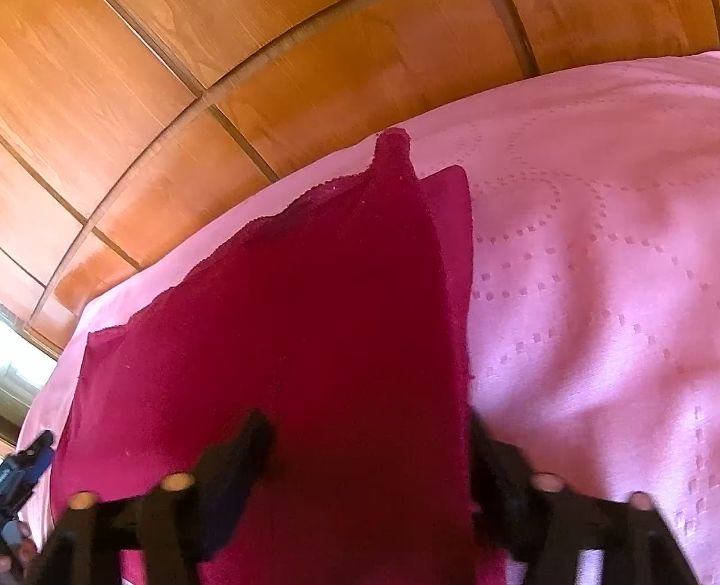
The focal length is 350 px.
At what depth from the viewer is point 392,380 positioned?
9.8cm

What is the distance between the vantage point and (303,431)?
0.105 meters

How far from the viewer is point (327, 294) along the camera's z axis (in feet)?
0.443

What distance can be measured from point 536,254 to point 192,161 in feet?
1.634

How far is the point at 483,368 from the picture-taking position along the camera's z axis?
0.403 feet

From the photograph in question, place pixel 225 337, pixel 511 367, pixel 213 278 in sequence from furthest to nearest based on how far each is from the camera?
pixel 213 278, pixel 225 337, pixel 511 367

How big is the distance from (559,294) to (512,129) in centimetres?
18.7

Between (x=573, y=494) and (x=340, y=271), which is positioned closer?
(x=573, y=494)

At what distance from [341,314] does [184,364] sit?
3.89 inches

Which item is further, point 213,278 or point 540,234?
point 213,278

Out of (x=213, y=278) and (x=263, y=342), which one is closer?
(x=263, y=342)

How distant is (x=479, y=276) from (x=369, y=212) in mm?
55

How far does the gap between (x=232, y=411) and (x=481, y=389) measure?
0.095 metres

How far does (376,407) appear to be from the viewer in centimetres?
9.7

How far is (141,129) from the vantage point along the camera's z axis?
41.7 centimetres

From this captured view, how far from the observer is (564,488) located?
0.208 feet

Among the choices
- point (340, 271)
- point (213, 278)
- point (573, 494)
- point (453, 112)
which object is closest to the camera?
point (573, 494)

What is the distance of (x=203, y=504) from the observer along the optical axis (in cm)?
6.5

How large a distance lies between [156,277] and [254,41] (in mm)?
381

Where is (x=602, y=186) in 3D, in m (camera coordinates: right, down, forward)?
(0.126, -0.059, 0.147)

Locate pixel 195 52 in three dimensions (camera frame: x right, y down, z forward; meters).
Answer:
(-0.206, -0.316, 0.338)

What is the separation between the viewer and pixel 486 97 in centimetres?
32.6

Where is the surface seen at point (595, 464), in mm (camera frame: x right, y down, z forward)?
(73, 50, 80)
